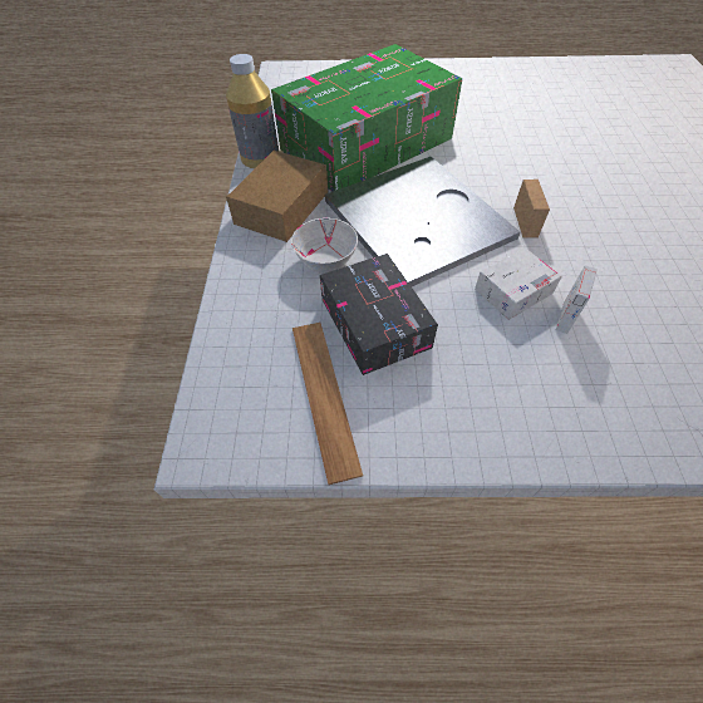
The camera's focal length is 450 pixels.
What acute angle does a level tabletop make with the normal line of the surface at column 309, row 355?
90 degrees.
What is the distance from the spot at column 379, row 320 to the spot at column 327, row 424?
5in.
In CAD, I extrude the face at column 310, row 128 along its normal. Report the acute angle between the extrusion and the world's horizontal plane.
0 degrees.
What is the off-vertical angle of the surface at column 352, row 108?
90 degrees.
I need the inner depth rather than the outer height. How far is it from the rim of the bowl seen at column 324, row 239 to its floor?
1in.
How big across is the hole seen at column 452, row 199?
2in.
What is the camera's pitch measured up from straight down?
35 degrees.
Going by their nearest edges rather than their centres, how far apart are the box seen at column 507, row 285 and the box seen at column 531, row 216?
2in.
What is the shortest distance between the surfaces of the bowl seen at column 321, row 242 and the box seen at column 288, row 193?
1in.
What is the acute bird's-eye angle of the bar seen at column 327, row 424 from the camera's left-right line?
76 degrees.
